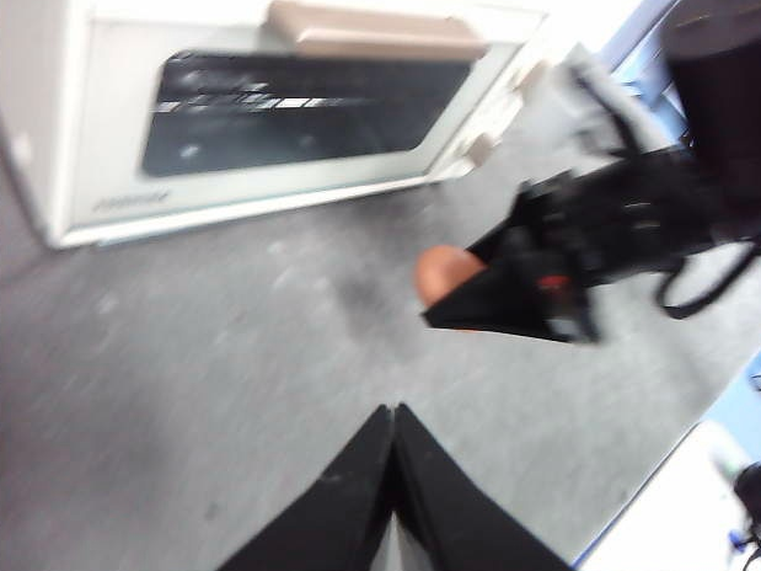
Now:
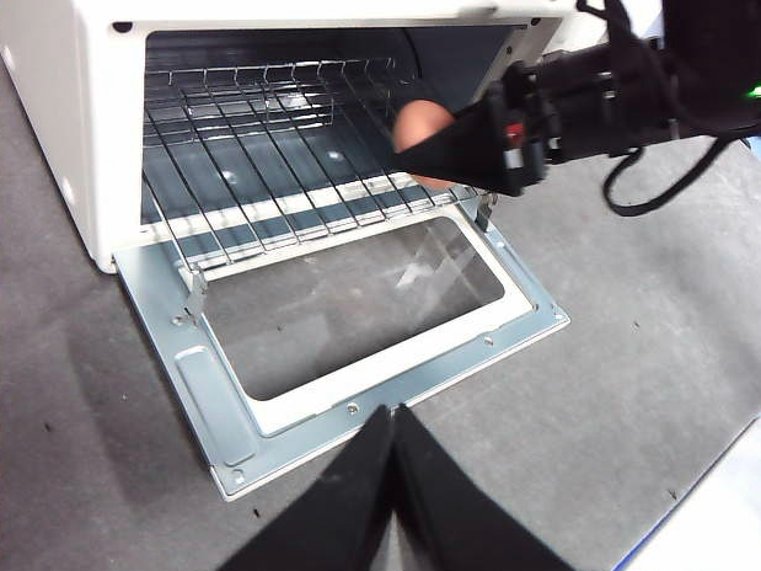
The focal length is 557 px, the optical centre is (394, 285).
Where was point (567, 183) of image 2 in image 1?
hidden
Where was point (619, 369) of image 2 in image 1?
[574, 371]
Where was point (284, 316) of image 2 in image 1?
[247, 304]
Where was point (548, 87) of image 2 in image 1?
moved
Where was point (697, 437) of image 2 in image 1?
[645, 439]
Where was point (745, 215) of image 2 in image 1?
hidden
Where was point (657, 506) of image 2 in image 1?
[609, 506]
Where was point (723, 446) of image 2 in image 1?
[669, 448]
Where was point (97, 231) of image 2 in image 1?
[49, 200]
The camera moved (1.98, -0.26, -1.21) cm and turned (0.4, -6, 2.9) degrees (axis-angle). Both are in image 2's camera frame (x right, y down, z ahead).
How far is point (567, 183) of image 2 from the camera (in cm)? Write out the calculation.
Match in image 1: hidden, so can't triangulate
Estimated depth ≈ 64.2 cm
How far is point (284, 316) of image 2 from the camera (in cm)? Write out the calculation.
Match in image 1: (247, 304)
Lens distortion: small
Without the rotation = (247, 304) rotated by (-0.4, 6, -2.9) degrees = (309, 313)
Parallax in x = 309 - 284 = 25 px
Pixels from centre = 309 - 394 = -85 px
Depth = (focal length * move right - pixels from centre * move ahead) / parallax = (557 * 1.98 - (-85) * (-1.21)) / 25 = (1102.86 - 102.85) / 25 = 1000.01 / 25 = 40.0 cm
